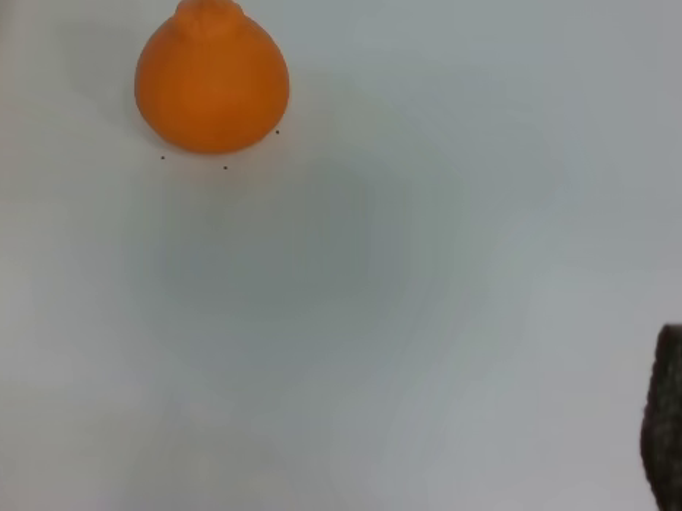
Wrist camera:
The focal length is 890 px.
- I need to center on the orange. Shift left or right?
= left
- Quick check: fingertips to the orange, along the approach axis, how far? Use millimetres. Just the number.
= 338
